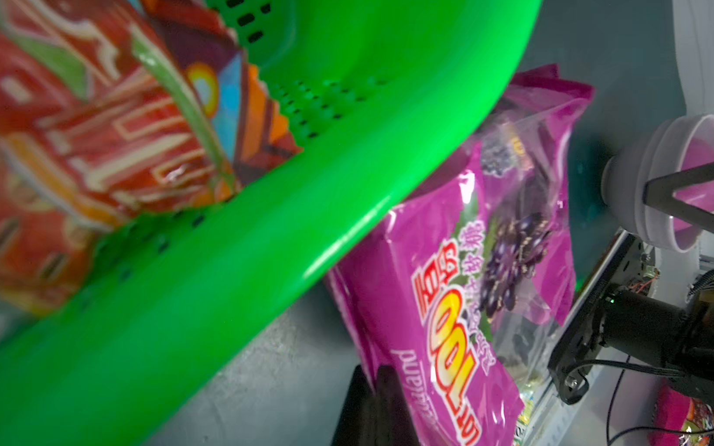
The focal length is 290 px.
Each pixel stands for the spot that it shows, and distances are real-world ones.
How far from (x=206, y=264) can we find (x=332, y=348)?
0.445 feet

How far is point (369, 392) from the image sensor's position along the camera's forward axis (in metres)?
0.082

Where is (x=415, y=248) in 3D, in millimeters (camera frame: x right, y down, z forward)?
(18, 8, 91)

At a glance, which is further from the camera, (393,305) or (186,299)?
(393,305)

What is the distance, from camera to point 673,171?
0.690ft

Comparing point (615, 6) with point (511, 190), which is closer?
point (511, 190)

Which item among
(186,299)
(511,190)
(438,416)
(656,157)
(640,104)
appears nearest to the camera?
(186,299)

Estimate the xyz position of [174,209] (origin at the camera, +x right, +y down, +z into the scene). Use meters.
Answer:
(-0.034, -0.002, 0.057)

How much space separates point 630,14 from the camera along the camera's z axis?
24.7cm

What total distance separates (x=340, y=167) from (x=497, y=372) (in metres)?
0.125

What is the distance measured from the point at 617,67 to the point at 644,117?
0.280 ft

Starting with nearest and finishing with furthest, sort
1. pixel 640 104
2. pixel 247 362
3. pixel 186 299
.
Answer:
1. pixel 186 299
2. pixel 247 362
3. pixel 640 104

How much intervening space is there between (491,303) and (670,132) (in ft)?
0.789

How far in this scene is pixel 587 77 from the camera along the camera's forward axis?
0.767 feet

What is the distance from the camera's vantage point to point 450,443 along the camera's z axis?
0.111 metres

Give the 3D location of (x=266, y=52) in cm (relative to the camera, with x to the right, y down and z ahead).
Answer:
(-3.8, -6.8, 12.6)

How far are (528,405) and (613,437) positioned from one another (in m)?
0.294

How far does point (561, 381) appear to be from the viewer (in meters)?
0.289

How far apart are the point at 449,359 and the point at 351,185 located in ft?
0.268

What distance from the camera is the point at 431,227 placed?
9.4 cm

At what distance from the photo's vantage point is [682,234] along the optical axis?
242 mm

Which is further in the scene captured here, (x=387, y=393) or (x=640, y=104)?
(x=640, y=104)

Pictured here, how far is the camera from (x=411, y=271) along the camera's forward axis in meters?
0.091
